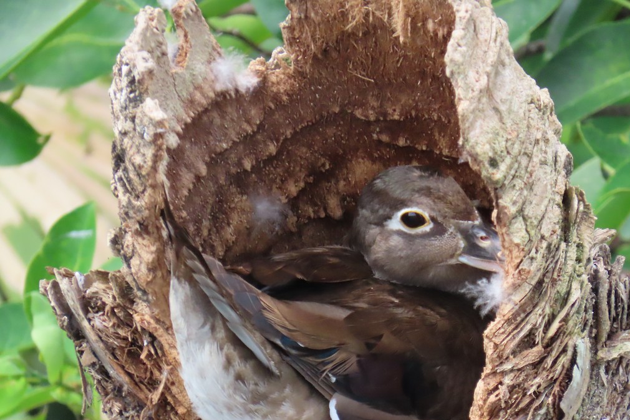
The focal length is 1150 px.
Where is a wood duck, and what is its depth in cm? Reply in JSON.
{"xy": [341, 331], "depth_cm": 60.1}
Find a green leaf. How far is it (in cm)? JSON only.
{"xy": [610, 67], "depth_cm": 70.9}
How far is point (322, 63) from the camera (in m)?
0.644
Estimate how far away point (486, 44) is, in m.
0.529
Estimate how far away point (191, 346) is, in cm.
57.8
